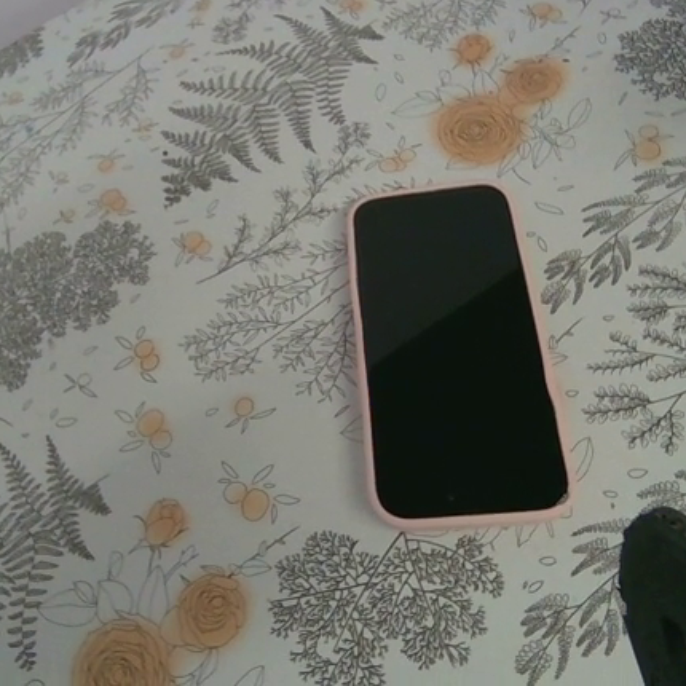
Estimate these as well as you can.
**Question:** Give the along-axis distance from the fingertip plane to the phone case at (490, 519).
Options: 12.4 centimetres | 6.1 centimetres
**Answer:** 12.4 centimetres

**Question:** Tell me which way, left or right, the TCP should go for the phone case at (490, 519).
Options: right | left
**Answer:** right

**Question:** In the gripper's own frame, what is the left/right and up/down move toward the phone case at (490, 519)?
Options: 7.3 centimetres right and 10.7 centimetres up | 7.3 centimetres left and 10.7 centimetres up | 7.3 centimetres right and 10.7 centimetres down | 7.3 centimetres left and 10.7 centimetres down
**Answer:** 7.3 centimetres right and 10.7 centimetres down

